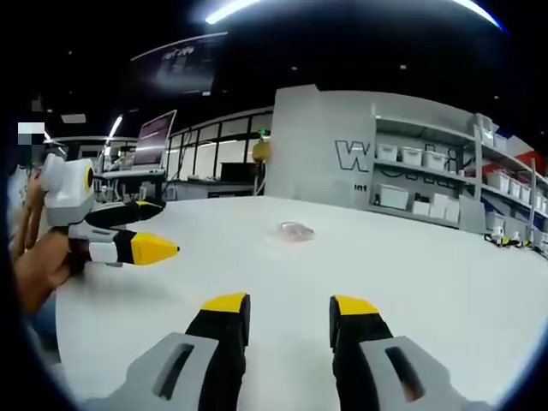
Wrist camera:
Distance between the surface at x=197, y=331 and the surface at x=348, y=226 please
0.548 m

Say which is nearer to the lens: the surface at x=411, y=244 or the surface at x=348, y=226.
the surface at x=411, y=244

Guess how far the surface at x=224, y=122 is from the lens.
4.005 m

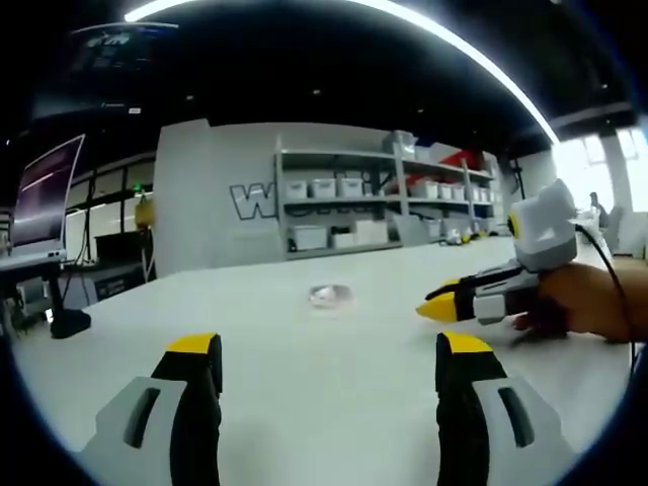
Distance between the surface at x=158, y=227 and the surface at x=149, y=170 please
1.215 m

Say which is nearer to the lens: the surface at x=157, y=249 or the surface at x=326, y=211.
the surface at x=157, y=249

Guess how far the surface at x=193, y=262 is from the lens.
2.280 m

